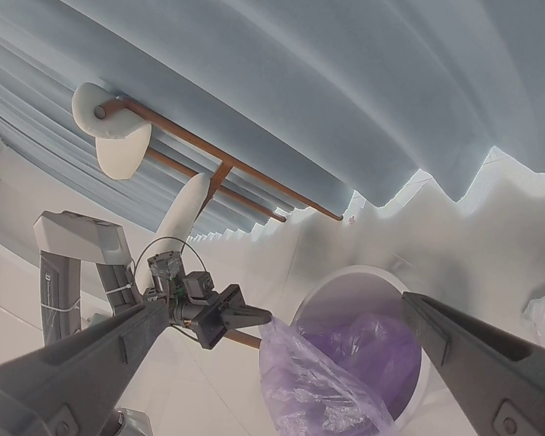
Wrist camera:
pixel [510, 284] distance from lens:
314mm
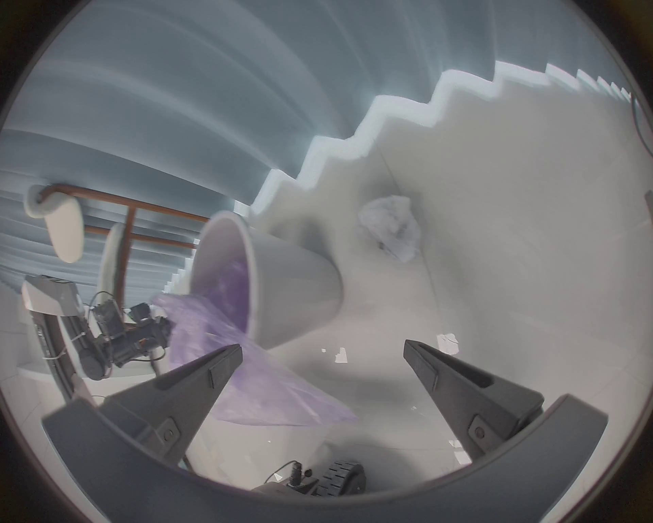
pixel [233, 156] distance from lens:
422mm
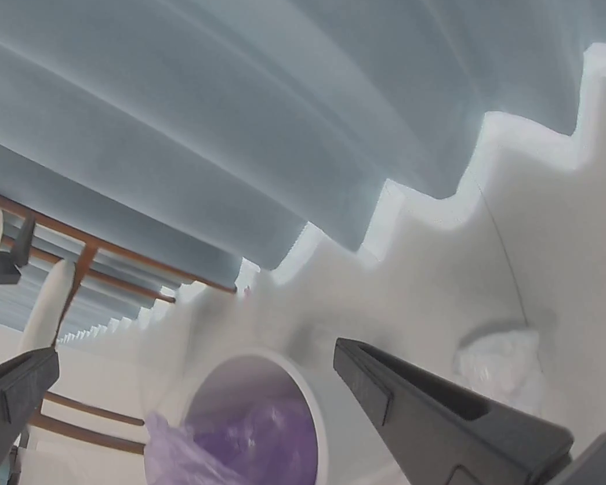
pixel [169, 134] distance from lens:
300mm
